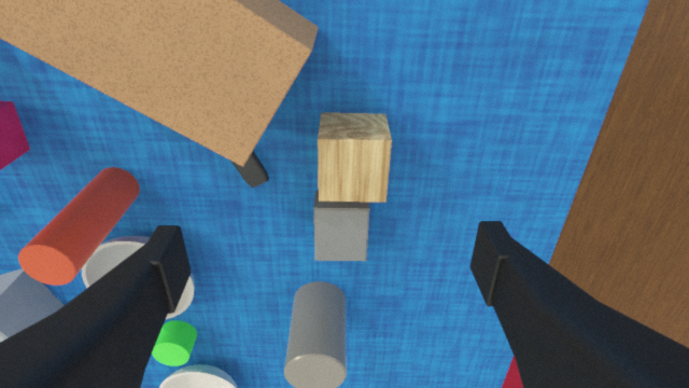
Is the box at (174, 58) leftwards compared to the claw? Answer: Yes
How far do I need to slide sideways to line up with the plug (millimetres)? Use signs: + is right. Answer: -57
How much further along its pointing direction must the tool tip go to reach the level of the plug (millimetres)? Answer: 180
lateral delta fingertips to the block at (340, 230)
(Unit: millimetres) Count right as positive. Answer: 6
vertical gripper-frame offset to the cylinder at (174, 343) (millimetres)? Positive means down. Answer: 238
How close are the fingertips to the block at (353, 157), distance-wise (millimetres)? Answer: 147
